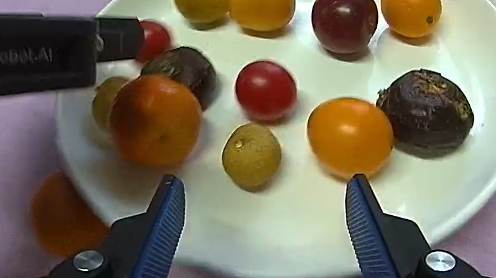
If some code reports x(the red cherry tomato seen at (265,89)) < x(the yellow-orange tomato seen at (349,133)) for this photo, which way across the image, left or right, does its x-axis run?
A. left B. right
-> B.
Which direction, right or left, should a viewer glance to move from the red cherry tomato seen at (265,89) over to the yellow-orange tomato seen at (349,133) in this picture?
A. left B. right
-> B.
